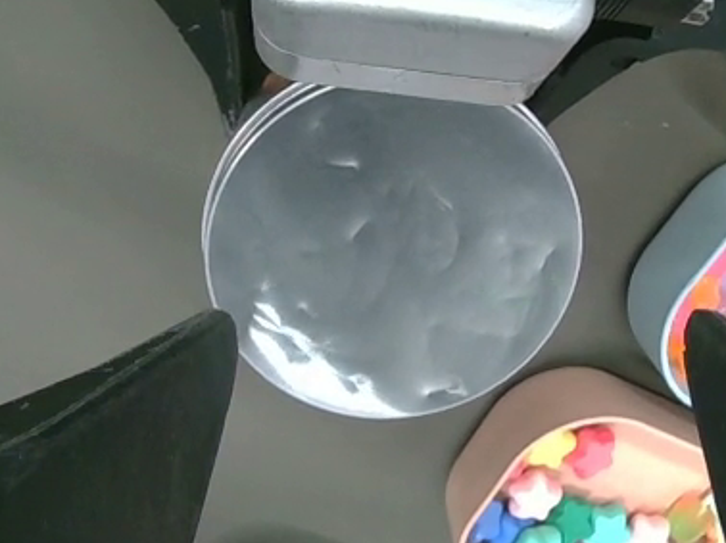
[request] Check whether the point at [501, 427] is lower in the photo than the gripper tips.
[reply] Yes.
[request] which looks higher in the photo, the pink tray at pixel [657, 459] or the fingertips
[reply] The fingertips.
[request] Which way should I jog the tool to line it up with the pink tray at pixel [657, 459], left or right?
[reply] Right.
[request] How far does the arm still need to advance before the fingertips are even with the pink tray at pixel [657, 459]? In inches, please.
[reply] 2.4 in.
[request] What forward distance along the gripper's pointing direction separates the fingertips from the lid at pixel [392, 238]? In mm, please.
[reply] 22 mm.
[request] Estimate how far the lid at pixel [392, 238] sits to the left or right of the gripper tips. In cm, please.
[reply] 1.4 cm to the left.
